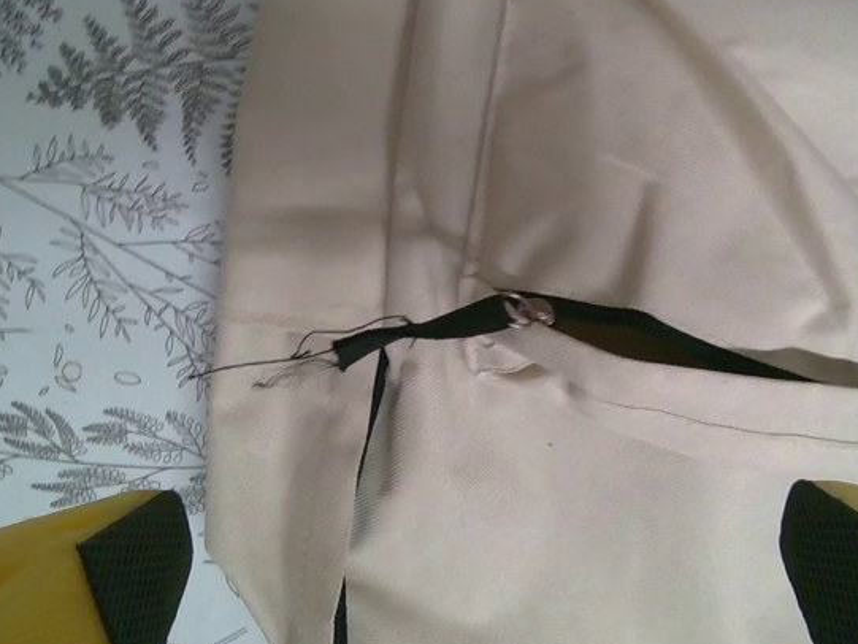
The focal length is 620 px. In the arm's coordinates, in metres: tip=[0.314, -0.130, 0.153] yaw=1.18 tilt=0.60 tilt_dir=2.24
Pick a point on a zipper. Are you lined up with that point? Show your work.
Zipper: at (658, 338)
Spot straight below the gripper: (375, 417)
Offset right in the image ≈ 0.077 m
Offset up in the image ≈ 0.024 m
Image right, in the arm's axes = (cos(yaw), sin(yaw)) = (cos(1.18), sin(1.18)) = (0.381, 0.925)
Image up, in the arm's axes = (-sin(yaw), cos(yaw)) = (-0.925, 0.381)
Move = offset right × image right + offset up × image up = 0.077 × (0.381, 0.925) + 0.024 × (-0.925, 0.381) = (0.007, 0.080) m
New position = tip + move = (0.314, -0.130) + (0.007, 0.080) = (0.321, -0.050) m
Distance to move = √(0.007² + 0.080²) = 0.080 m
Lined up (within 0.02 m)? 0.080 ≥ 0.02, so no
